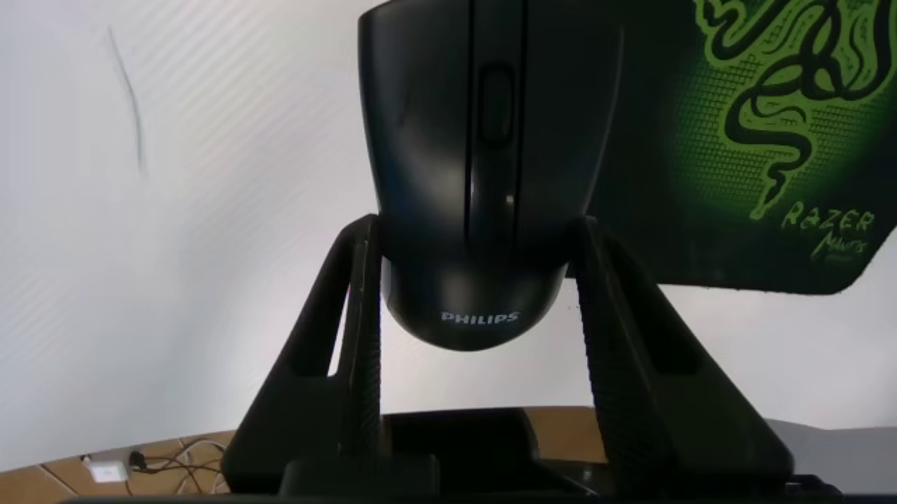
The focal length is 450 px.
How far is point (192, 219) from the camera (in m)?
0.234
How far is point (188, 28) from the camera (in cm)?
19.4
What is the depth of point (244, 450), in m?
0.068
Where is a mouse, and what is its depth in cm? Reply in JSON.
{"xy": [491, 72], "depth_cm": 9.4}
